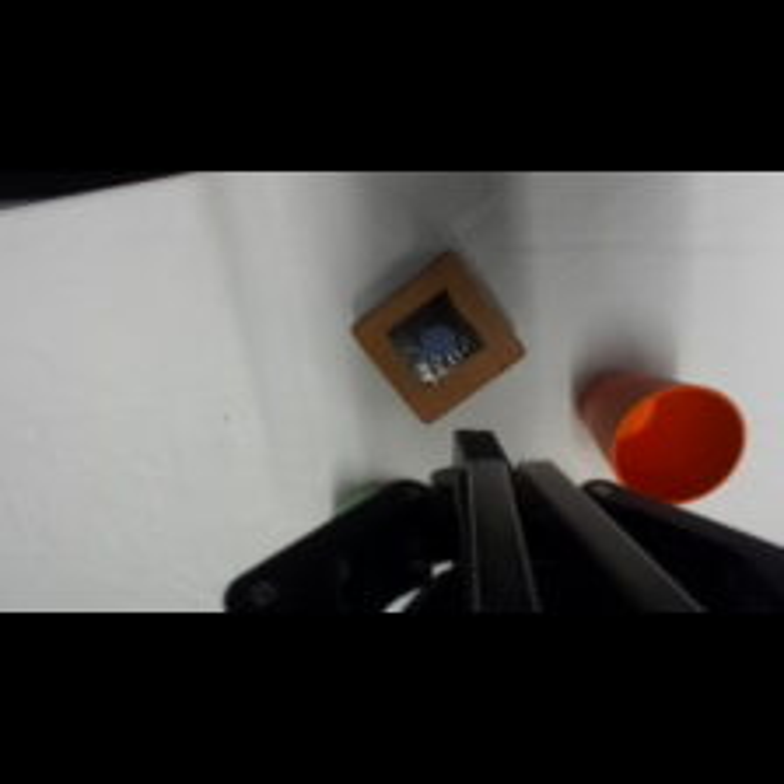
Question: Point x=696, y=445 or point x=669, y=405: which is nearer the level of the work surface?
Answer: point x=669, y=405

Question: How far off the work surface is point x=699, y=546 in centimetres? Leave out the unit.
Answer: 25.0

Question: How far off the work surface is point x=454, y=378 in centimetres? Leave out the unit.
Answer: 3.4

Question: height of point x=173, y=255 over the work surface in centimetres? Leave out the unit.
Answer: 0.0

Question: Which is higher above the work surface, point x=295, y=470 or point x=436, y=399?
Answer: point x=436, y=399

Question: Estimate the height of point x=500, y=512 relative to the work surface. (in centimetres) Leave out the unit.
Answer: 24.6

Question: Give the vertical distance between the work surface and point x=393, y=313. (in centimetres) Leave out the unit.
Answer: 3.7

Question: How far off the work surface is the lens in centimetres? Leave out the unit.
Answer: 32.8

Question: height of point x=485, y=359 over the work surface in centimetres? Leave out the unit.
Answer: 3.4

